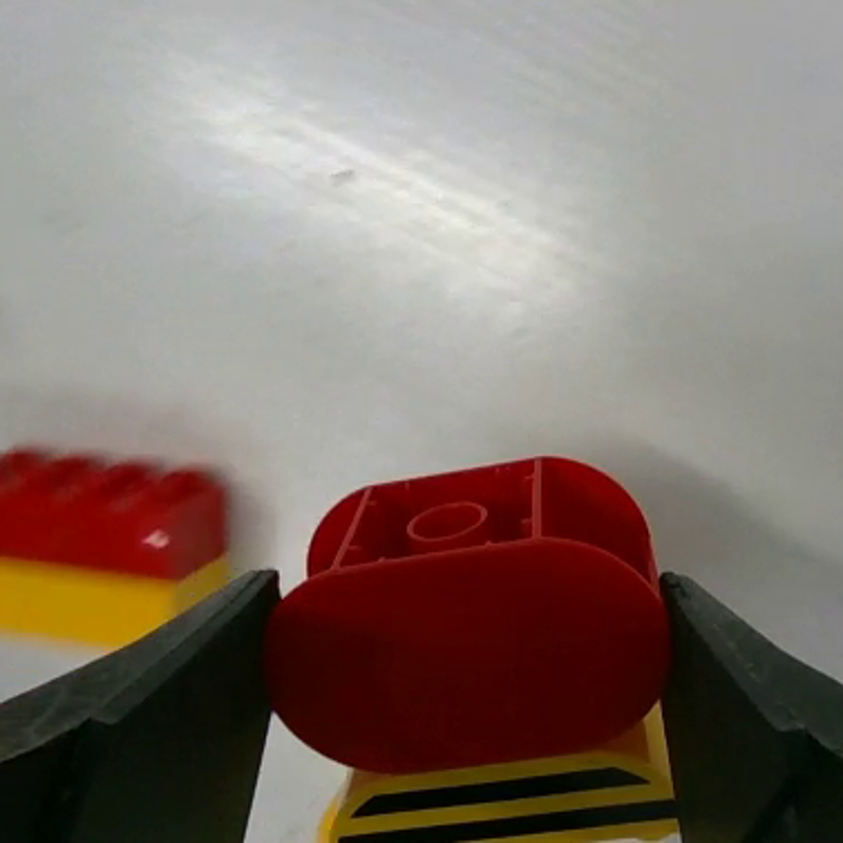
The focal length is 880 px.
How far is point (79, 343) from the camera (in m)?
0.222
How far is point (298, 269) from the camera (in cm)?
21.0
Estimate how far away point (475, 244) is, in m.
0.202
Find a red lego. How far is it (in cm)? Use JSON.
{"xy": [472, 622], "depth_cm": 12.8}
